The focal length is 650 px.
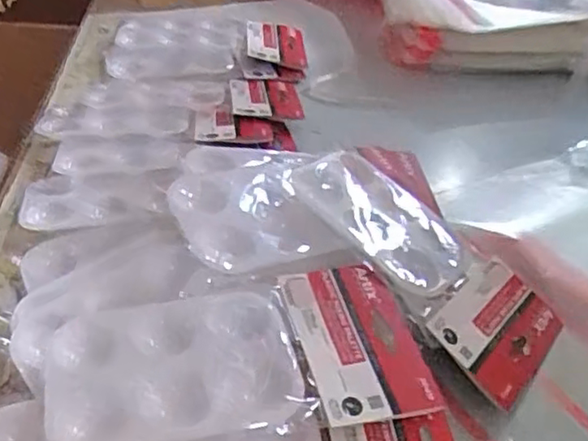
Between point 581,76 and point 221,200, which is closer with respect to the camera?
point 221,200

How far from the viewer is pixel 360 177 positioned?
0.45 meters

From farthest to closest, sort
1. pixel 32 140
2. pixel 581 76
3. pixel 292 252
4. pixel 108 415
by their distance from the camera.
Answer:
pixel 581 76 > pixel 32 140 > pixel 292 252 > pixel 108 415

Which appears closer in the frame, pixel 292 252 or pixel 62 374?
pixel 62 374

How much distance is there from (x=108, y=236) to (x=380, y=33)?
391mm

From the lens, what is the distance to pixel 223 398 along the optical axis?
31.8 cm

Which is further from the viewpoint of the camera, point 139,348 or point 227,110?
point 227,110

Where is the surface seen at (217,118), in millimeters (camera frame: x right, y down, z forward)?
(-67, -89, 558)

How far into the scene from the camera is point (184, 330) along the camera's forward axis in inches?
13.64

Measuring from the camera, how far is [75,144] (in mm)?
516

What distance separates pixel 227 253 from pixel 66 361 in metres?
0.11

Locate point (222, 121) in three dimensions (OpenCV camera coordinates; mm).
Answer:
(-62, -86, 556)

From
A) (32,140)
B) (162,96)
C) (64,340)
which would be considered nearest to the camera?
(64,340)

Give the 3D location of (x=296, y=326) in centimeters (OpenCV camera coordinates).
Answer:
(0.1, 5.8, 35.5)

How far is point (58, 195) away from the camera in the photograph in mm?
473

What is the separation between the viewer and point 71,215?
0.45 m

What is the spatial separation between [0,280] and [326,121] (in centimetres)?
33.9

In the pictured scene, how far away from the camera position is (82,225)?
445 mm

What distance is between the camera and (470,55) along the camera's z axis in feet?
2.14

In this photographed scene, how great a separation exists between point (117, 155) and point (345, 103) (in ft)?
0.76

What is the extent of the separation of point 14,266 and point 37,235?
0.03 meters

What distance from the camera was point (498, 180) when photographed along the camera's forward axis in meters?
0.57

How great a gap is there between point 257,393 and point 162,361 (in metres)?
0.05
